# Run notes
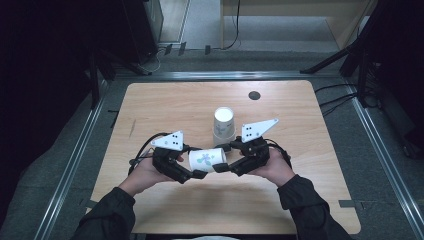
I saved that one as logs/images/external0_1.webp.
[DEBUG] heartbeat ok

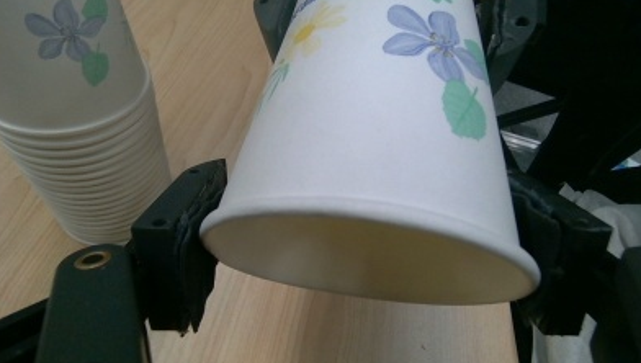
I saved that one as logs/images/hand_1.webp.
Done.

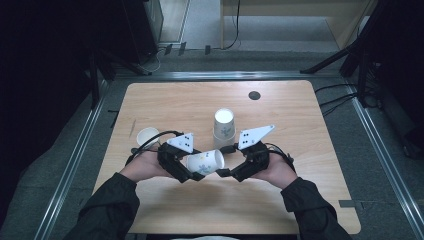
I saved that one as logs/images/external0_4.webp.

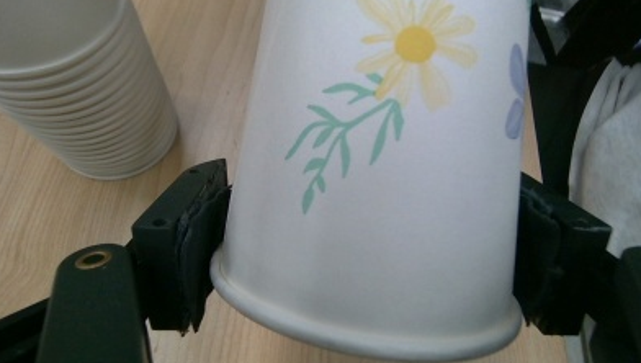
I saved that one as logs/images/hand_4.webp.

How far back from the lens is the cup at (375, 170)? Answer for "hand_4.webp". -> Around 0.064 meters.
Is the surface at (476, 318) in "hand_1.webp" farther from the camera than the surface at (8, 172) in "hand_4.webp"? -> Yes.
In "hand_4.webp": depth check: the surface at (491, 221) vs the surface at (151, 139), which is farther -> The surface at (151, 139).
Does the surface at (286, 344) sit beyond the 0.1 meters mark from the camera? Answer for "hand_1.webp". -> Yes.
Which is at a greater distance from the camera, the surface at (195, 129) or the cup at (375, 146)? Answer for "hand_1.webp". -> The surface at (195, 129).
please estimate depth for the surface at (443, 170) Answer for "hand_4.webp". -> Around 0.064 meters.
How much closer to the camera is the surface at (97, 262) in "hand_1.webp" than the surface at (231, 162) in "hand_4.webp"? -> 0.154 meters.
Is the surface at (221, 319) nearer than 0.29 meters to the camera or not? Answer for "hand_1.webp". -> Yes.
